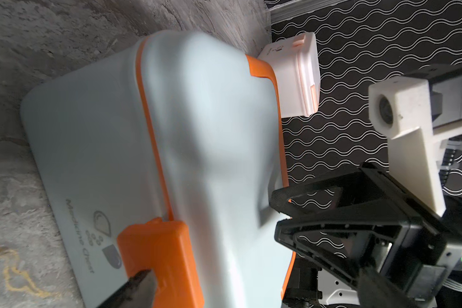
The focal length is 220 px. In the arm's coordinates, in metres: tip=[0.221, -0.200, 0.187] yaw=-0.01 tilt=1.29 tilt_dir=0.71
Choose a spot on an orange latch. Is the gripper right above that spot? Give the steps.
Orange latch: pixel (162, 268)
Going straight down, the gripper lands at: (191, 274)
Offset right in the picture ~ -0.009 m
Offset up in the picture ~ 0.003 m
Picture right, in the arm's axes = (cos(yaw), sin(yaw)) = (cos(-0.01), sin(-0.01)) = (1.000, -0.010)
Picture up, in the arm's axes = (-sin(yaw), cos(yaw)) = (0.010, 1.000)
Move = offset right * picture right + offset up * picture up = -0.009 * (1.000, -0.010) + 0.003 * (0.010, 1.000) = (-0.009, 0.003) m
New position = tip + move = (0.221, -0.200) + (-0.009, 0.003) = (0.212, -0.197) m
Distance to move = sqrt((-0.009)**2 + 0.003**2) = 0.009 m
Lined up (within 0.02 m)? 0.009 < 0.02, so yes
